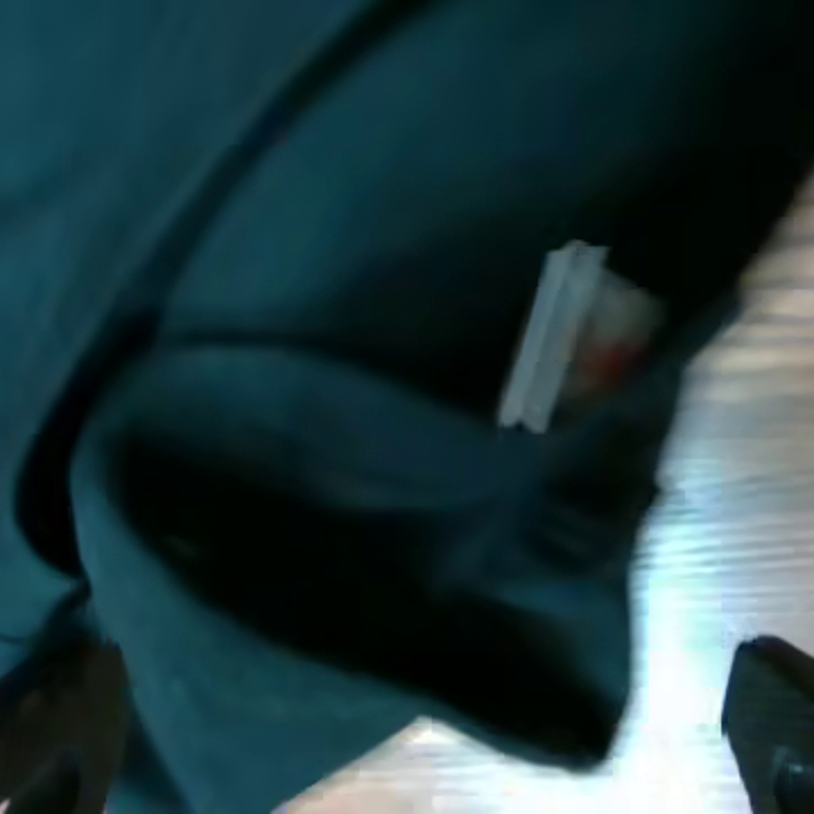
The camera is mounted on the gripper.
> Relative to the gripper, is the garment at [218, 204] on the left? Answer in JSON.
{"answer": true}
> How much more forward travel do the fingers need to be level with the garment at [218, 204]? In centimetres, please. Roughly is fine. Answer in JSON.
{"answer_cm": 11}
